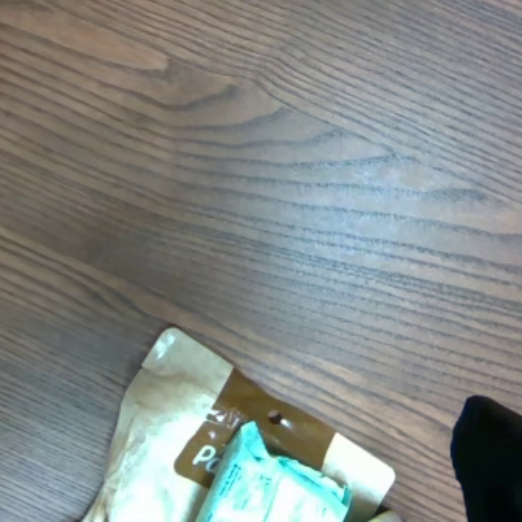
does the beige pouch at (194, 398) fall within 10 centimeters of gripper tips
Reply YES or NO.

NO

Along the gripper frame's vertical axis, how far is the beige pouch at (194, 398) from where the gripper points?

down: 11.9 centimeters

